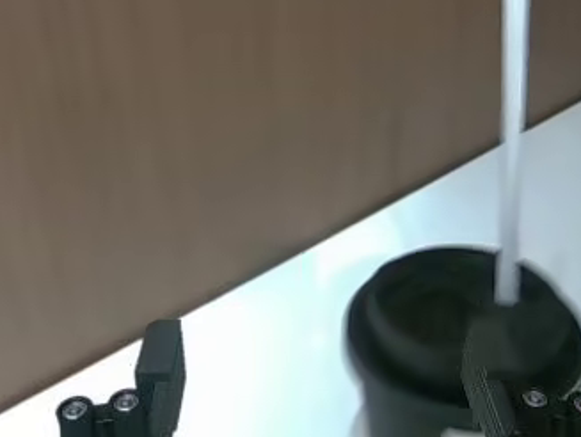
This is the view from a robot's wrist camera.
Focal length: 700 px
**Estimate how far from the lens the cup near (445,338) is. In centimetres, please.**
Somewhere near 24.1 cm.

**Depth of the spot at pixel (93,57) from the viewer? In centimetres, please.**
33.1 cm.

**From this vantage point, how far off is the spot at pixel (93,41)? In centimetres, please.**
Estimated at 32.7 cm.

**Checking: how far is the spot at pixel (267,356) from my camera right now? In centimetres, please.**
About 40.2 cm from the camera.

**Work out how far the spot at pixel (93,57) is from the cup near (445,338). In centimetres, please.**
The distance is about 20.8 cm.

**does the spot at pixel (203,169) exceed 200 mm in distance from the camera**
Yep

